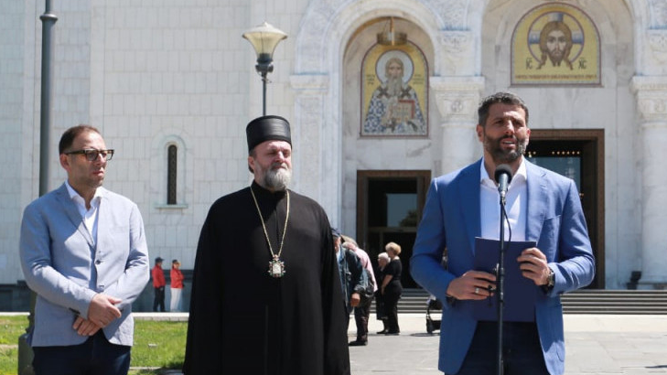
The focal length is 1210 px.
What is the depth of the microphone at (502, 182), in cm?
477.9
